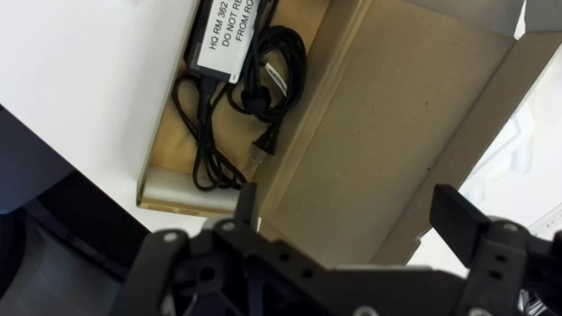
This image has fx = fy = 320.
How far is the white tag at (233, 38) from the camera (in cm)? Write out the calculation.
True size ≈ 3.5 cm
Edge pixels: (205, 31), (250, 42)
Size in the image = √((250 - 205)² + (42 - 31)²) = 46 px
Distance from the camera = focal length × true size / size in the image = 320 × 3.5 / 46 = 24.3 cm
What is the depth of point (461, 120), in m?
0.246
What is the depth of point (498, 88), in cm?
22.4
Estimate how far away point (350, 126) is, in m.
0.296
